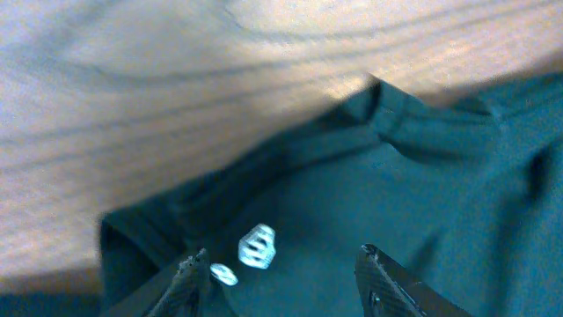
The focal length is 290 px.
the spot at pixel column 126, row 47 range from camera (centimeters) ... 14.8
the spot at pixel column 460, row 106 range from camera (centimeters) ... 16.6
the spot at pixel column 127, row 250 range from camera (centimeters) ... 11.9
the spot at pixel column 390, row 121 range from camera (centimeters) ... 15.7
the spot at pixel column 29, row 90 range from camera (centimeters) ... 13.7
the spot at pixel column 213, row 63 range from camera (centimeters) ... 15.6
